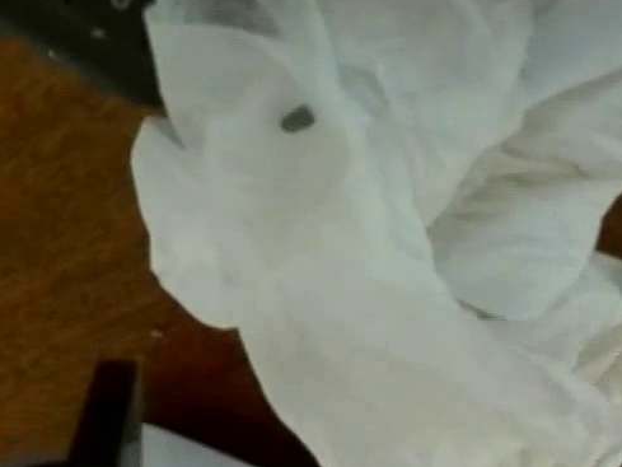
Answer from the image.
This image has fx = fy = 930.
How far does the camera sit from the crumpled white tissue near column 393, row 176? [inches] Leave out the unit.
6.8
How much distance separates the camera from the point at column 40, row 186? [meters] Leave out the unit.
0.223
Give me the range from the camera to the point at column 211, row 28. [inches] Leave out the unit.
6.3
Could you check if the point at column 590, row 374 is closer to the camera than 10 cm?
no
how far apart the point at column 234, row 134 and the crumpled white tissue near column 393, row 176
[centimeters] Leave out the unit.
3.0
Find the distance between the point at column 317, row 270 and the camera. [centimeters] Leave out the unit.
17.9
